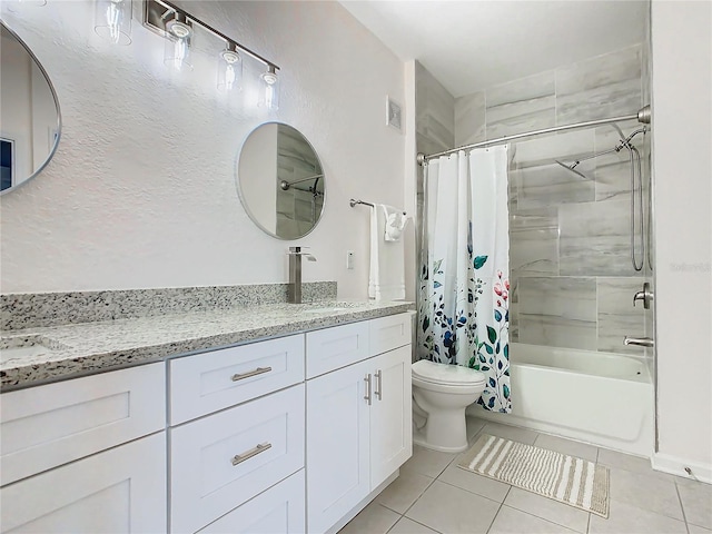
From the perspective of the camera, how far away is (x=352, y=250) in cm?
219

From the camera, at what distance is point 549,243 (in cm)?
296

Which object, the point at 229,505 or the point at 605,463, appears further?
the point at 605,463

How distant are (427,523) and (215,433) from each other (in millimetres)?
1084

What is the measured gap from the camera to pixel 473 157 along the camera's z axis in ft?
8.13

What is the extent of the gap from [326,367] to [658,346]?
174 centimetres

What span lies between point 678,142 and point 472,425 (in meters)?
1.98

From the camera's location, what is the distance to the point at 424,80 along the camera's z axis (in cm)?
283

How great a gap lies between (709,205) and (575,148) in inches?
49.1

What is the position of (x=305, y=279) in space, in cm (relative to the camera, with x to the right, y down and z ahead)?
(-26, 7, 188)

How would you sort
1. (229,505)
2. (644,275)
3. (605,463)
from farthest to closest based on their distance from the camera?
(644,275), (605,463), (229,505)

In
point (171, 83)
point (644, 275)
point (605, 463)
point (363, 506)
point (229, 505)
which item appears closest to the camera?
point (229, 505)

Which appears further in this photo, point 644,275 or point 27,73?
point 644,275

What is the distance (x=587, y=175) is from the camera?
2.81 metres

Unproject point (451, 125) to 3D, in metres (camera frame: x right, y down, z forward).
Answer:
(0.85, -1.27, 3.29)

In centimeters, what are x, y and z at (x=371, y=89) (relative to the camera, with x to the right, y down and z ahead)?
(10, -114, 237)

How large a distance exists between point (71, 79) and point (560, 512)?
7.92ft

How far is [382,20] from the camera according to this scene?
225 cm

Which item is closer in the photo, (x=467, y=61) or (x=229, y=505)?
(x=229, y=505)

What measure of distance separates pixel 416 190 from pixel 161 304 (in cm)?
193

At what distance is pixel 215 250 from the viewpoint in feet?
4.84

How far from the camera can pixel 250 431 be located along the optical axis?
1029mm

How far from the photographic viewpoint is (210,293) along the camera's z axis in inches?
56.8
